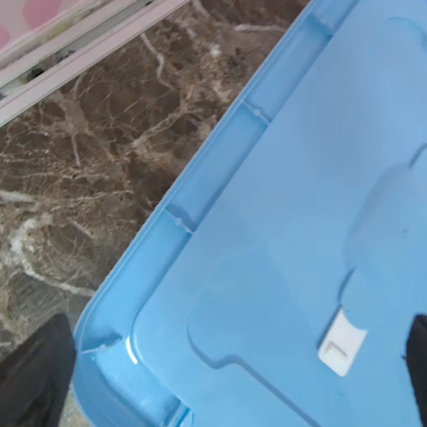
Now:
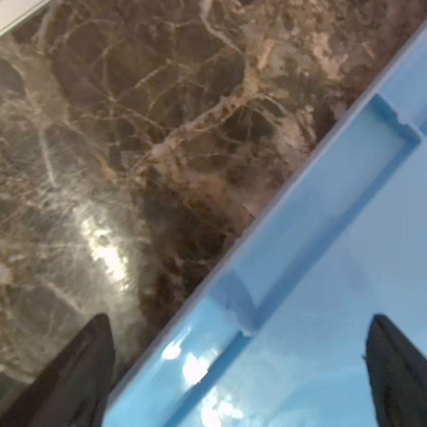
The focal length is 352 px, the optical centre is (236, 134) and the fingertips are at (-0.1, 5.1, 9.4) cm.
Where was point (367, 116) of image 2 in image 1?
[240, 115]
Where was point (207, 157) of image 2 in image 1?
[162, 144]
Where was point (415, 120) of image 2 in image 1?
[263, 114]
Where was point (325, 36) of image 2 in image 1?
[219, 82]
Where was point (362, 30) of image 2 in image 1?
[236, 78]
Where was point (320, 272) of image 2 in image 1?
[224, 195]
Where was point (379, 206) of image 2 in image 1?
[251, 158]
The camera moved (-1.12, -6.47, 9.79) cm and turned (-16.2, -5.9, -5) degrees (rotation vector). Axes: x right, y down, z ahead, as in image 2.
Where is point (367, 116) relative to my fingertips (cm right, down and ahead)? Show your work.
Match in image 1: (240, 115)
Lens distortion: small
With the camera's turn undone = (240, 115) rotated by (16.2, 5.9, 5) degrees = (284, 12)
Parallax in y = 12 - 116 = -104 px
Pixels from centre = 12 - 134 = -122 px
Depth = (focal length * move down - pixels from centre * move ahead) / parallax = (352 * (-6.47) - (-122) * 9.79) / (-104) = (-2277.44 - (-1194.38)) / (-104) = -1083.06 / (-104) = 10.4 cm
Right of the camera = (x - centre x) * depth / focal length = (367 - 236) * 10.4 / 352 = 3.9 cm
Down from the camera = (y - centre y) * depth / focal length = (116 - 134) * 10.4 / 352 = -0.5 cm
Offset = (right, down, depth) - fingertips = (3.9, -0.5, 10.4) - (-0.1, 5.1, 9.4) = (4.0, -5.6, 1.0) cm
Is that point where the fingertips would close? no
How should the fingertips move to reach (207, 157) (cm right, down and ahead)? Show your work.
Match in image 1: (162, 144)
Lens distortion: small
With the camera's turn undone = (162, 144) rotated by (16.2, 5.9, 5) degrees = (201, 38)
Parallax in y = 38 - 157 = -119 px
Pixels from centre = 38 - 134 = -96 px
Depth = (focal length * move down - pixels from centre * move ahead) / parallax = (352 * (-6.47) - (-96) * 9.79) / (-119) = (-2277.44 - (-939.84)) / (-119) = -1337.6 / (-119) = 11.2 cm
Right of the camera = (x - centre x) * depth / focal length = (207 - 236) * 11.2 / 352 = -0.9 cm
Down from the camera = (y - centre y) * depth / focal length = (157 - 134) * 11.2 / 352 = 0.7 cm
Offset = (right, down, depth) - fingertips = (-0.9, 0.7, 11.2) - (-0.1, 5.1, 9.4) = (-0.8, -4.4, 1.8) cm
Is that point where the fingertips would close? no
